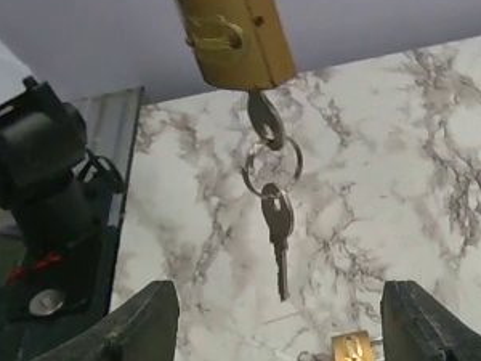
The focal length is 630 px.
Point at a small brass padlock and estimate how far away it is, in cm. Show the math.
Position in the image: (355, 353)
Endpoints: (334, 358), (374, 348)
Apparent size = √((374 - 334)² + (358 - 348)²) = 41 px
True size ≈ 2.8 cm
Depth = focal length × true size / apparent size = 630 × 2.8 / 41 = 43.0 cm
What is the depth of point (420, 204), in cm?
54.7
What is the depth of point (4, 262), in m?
0.573
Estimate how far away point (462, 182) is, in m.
0.562
